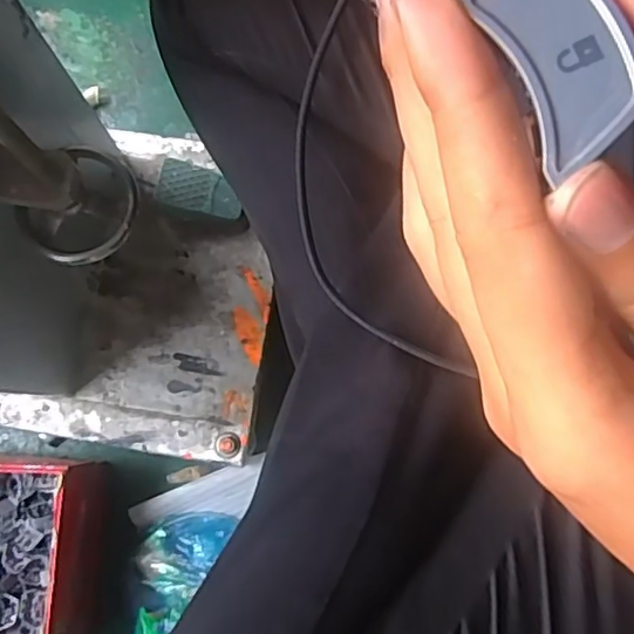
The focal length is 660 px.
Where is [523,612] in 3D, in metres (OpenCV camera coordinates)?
(0.089, 0.128, 0.300)

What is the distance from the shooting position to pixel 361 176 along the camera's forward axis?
423mm

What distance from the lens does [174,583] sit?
863 mm

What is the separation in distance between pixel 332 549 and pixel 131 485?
67.3 centimetres

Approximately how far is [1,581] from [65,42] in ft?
2.600

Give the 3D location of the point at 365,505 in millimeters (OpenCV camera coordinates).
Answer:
(23, 92, 332)

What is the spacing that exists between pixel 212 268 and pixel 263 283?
2.73 inches

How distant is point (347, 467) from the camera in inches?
13.82

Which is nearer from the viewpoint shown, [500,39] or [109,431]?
[500,39]

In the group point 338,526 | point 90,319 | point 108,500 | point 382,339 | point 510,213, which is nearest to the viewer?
point 510,213

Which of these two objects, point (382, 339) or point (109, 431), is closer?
point (382, 339)

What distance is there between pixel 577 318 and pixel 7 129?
347mm

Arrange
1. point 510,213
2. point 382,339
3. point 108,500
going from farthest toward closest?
point 108,500, point 382,339, point 510,213

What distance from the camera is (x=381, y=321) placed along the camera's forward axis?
40.7cm

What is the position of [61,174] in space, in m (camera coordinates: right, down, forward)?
(-0.180, -0.101, 0.447)

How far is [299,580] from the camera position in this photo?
31.3 cm

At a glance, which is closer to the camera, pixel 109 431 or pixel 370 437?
pixel 370 437

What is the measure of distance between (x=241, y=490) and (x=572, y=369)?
815mm

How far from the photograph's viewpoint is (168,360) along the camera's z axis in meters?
0.834

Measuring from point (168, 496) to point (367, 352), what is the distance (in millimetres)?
606

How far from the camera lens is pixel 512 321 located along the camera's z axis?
0.119m

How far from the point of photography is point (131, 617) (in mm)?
884

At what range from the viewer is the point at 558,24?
0.112 m
